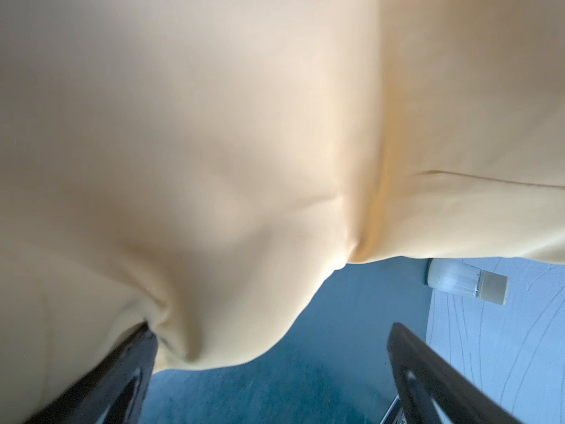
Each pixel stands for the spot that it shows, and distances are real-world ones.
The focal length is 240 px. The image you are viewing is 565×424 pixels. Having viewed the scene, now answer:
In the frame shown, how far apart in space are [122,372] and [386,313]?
1.041ft

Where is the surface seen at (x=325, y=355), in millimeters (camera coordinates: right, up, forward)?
(37, -116, 212)

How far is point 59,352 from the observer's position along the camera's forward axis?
0.228ft

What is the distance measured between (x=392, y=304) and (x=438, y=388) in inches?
11.51

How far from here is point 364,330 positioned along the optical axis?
27.3 centimetres

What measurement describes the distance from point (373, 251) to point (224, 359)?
13.0 centimetres

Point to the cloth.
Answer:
(192, 147)

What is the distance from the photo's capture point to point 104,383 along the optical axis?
65 mm

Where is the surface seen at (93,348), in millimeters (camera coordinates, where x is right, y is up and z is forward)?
(-62, -42, 76)

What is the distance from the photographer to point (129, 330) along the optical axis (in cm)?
8.4

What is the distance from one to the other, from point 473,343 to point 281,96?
661 mm

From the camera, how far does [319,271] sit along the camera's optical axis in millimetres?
159

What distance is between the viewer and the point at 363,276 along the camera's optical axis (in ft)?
0.823

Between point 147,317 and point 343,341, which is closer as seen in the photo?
point 147,317

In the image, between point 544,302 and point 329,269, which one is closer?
point 329,269

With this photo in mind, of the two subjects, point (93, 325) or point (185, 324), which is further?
point (185, 324)

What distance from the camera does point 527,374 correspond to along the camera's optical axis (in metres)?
0.488

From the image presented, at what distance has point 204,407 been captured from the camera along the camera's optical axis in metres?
0.123
